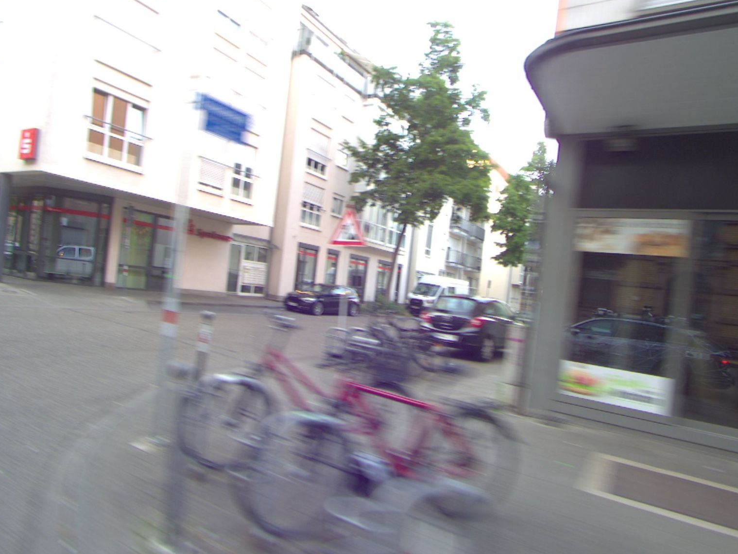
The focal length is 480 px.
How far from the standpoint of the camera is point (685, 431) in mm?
5251

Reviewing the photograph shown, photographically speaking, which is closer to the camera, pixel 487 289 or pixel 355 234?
pixel 355 234

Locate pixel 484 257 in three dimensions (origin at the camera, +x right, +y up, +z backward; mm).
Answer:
(13333, 2126, -56110)

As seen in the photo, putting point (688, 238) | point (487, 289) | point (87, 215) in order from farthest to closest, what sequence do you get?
point (487, 289) > point (87, 215) > point (688, 238)

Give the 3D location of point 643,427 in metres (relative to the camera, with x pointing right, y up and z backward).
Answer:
(3.07, -1.62, -5.43)

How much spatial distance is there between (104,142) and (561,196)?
1741 centimetres

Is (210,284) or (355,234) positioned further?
(210,284)

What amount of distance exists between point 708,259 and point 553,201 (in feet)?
17.9

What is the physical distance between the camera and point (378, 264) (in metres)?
32.5

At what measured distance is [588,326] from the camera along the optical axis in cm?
606

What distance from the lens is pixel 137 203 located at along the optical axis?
57.2ft

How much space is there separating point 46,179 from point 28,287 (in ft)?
10.6

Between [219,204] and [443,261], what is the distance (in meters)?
25.3

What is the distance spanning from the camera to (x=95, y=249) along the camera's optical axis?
16659 millimetres

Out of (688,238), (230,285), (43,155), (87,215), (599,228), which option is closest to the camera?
(688,238)

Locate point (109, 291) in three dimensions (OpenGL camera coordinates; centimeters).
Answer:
(-932, -49, -1690)

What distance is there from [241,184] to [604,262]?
621 inches

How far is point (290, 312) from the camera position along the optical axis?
21.0 meters

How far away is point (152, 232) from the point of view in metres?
18.6

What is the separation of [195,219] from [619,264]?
1777 cm

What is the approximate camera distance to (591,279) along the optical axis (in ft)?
20.1

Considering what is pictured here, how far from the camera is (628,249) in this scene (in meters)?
5.69

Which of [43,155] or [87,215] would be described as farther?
[87,215]
